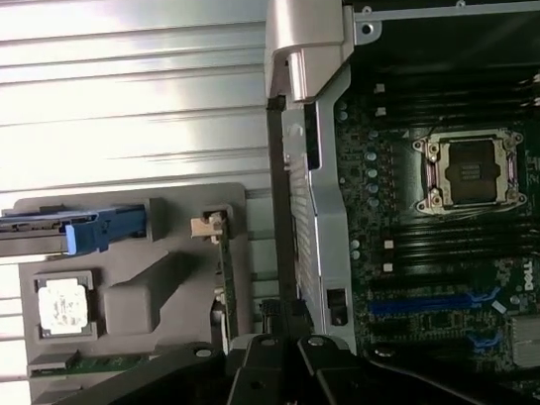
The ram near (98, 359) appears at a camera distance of 36.1 centimetres.
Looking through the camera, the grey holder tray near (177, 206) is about 36.3 centimetres away.
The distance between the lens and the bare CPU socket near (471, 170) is 35.6 centimetres.
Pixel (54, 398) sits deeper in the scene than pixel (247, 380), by 26.6 centimetres.
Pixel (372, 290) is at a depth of 35.8 centimetres.
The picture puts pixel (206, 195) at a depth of 36.5 centimetres.
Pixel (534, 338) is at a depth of 35.9 centimetres.
